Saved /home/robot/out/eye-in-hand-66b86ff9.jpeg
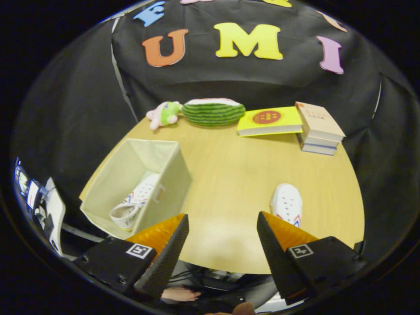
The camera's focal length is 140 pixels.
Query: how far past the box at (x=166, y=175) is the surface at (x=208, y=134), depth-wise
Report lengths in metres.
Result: 0.332
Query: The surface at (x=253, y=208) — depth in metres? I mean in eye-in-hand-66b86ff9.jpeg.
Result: 0.345
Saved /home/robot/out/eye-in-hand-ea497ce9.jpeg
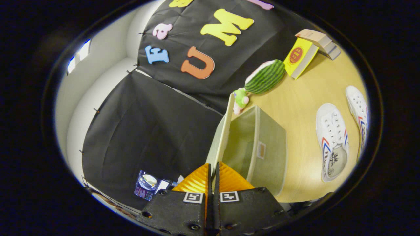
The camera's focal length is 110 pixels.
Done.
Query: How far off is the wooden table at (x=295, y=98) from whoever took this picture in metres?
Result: 0.330
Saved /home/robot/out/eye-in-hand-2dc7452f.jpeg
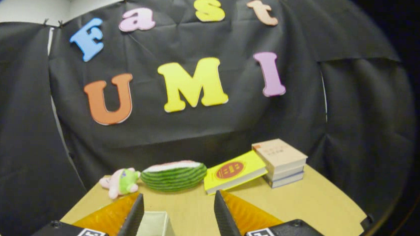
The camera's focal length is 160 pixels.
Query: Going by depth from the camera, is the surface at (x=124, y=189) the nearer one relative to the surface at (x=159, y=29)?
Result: yep
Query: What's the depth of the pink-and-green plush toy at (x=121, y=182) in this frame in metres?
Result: 0.554
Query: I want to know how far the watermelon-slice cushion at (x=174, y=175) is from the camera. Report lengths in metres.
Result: 0.593
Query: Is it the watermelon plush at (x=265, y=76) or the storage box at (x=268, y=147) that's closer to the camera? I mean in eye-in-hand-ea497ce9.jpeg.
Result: storage box
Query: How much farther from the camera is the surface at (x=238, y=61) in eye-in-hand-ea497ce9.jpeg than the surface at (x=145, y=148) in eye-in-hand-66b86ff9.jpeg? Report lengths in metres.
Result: 0.259
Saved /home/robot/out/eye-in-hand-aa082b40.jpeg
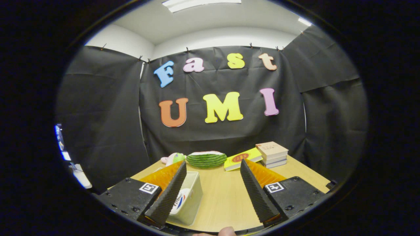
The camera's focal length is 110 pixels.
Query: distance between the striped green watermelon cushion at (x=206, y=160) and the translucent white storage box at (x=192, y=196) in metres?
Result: 0.410
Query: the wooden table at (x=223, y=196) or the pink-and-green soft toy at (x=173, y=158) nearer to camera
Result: wooden table
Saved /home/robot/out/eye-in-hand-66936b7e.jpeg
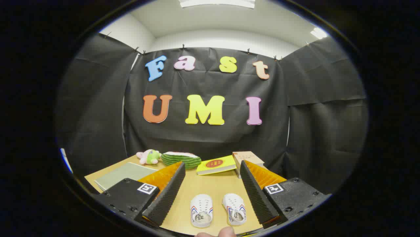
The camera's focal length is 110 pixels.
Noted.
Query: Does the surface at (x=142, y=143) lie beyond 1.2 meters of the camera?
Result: nope
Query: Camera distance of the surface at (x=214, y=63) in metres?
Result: 0.916
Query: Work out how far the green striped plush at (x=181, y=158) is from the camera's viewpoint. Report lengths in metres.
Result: 0.645
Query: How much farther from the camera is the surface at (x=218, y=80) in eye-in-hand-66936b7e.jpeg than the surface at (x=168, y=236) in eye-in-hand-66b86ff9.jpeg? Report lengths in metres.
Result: 0.825
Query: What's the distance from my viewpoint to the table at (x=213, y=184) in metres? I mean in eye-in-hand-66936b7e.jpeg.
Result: 0.516
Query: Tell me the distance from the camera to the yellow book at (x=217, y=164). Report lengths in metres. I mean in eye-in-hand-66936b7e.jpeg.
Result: 0.668
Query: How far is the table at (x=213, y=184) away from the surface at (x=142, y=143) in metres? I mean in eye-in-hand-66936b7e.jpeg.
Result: 0.798
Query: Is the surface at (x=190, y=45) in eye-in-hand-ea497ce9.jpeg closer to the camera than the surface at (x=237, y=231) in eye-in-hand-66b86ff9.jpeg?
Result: nope
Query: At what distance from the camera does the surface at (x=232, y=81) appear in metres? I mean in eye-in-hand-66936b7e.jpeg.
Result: 0.925
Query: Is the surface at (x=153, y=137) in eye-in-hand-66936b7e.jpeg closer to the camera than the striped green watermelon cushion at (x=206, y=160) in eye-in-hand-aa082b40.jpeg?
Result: nope
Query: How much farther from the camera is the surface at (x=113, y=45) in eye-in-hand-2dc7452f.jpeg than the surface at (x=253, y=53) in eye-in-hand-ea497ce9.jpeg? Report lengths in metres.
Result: 0.163
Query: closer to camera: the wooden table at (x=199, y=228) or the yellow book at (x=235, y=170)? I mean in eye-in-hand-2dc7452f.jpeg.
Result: wooden table
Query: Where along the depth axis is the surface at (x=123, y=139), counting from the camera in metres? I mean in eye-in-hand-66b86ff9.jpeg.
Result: 0.700
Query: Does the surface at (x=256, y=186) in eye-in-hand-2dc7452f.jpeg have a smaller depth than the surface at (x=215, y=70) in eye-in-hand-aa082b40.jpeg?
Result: yep
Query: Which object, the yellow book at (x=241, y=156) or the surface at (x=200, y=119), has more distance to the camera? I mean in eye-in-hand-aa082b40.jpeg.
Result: surface at (x=200, y=119)
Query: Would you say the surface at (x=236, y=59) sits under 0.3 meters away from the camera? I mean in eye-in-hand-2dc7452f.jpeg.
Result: nope
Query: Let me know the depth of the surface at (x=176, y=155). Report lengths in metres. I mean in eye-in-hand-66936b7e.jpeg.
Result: 0.646
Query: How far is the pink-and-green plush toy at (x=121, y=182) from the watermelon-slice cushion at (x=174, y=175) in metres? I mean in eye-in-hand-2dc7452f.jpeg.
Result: 0.240
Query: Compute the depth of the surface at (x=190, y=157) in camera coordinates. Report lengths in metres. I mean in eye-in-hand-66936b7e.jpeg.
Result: 0.676
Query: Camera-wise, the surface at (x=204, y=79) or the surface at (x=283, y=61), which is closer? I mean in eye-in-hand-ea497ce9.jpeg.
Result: surface at (x=283, y=61)
